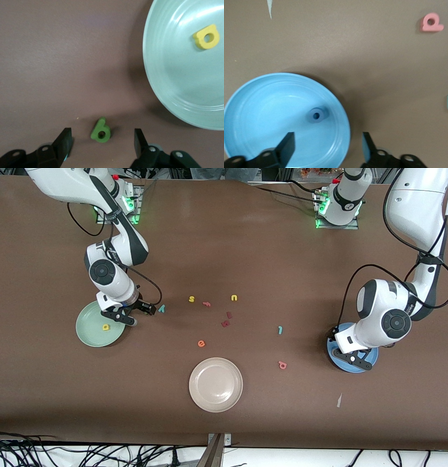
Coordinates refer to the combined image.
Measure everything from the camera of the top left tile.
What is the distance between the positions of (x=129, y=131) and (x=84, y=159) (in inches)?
3.05

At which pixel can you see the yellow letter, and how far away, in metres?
(205, 36), 0.160 metres

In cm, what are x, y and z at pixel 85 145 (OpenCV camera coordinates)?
(-3.9, 8.7, 19.2)

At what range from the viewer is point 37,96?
180 mm

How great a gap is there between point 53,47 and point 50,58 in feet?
0.05

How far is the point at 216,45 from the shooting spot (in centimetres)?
16.4

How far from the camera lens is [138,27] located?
0.541 feet

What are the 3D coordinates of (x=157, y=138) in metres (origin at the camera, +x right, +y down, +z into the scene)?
(0.063, 0.076, 0.190)

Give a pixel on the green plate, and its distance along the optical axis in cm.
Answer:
(174,70), 16.8 cm

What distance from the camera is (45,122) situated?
0.610 ft

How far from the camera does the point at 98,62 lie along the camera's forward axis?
172 millimetres

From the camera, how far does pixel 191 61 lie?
16.7cm

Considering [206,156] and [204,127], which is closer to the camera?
[204,127]

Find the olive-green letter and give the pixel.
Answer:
(101, 130)

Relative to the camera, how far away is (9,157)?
9.8cm

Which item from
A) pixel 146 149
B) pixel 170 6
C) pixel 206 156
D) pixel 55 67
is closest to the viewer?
pixel 146 149

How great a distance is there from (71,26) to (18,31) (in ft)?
0.22

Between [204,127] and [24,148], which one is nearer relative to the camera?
[204,127]

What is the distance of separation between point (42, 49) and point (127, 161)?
192 millimetres

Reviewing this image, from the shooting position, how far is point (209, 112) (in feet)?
0.57
